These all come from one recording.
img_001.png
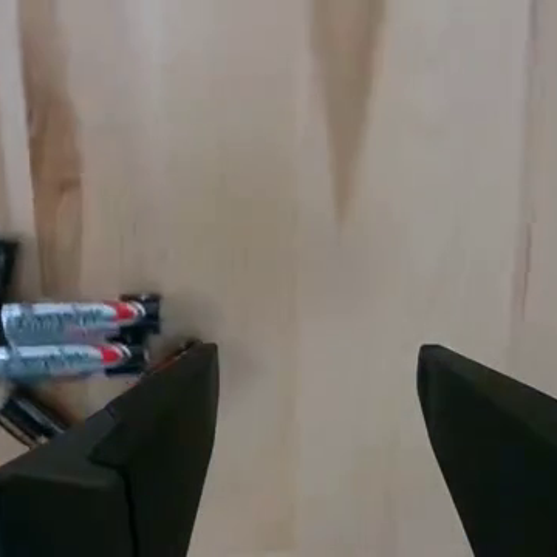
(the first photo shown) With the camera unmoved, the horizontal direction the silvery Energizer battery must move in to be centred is right.
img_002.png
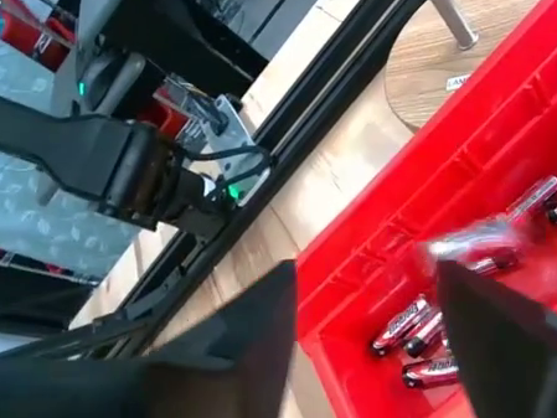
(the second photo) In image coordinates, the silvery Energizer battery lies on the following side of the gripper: right.
